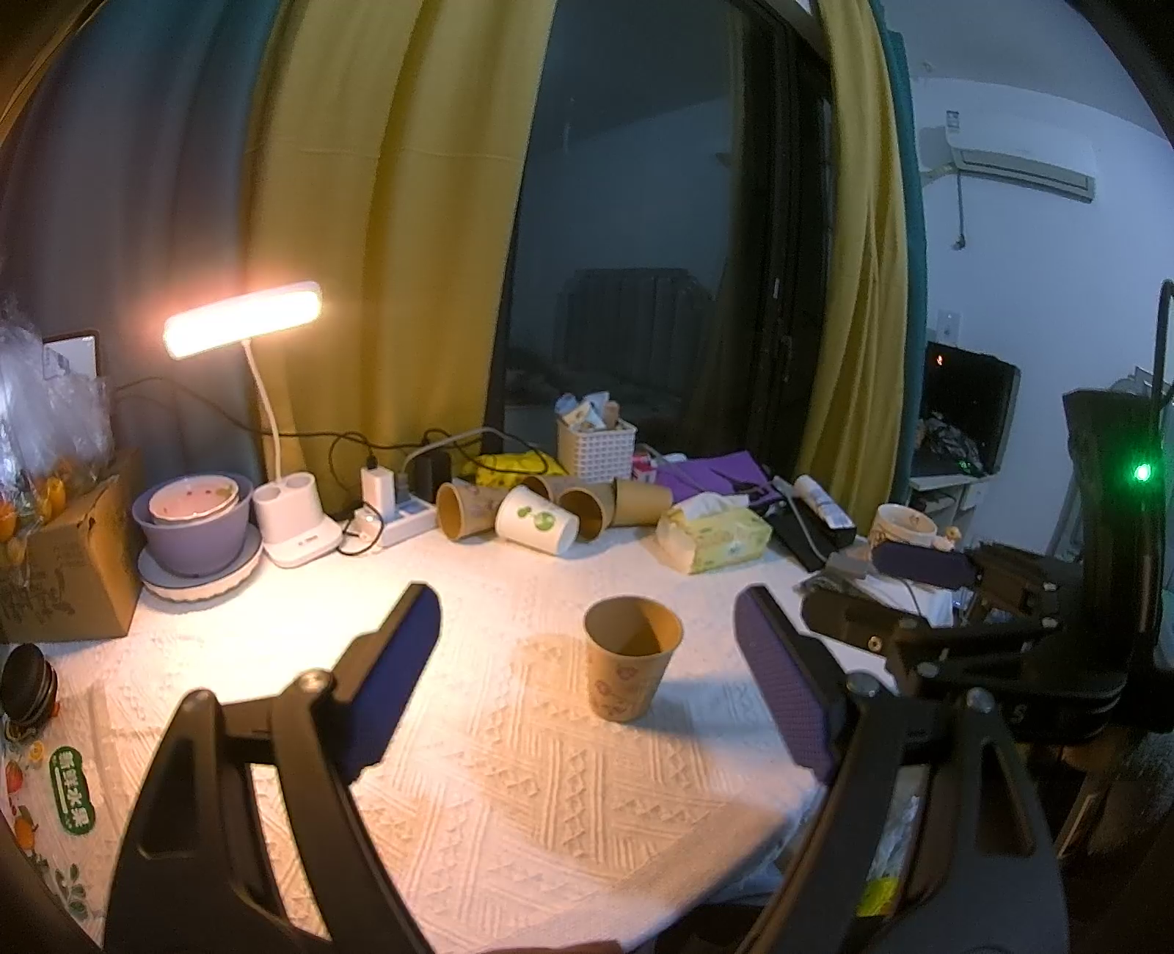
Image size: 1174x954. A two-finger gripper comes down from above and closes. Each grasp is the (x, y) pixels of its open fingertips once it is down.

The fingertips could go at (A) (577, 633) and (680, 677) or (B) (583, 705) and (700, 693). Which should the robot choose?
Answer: A

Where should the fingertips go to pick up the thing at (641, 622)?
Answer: [[568, 644], [687, 665]]

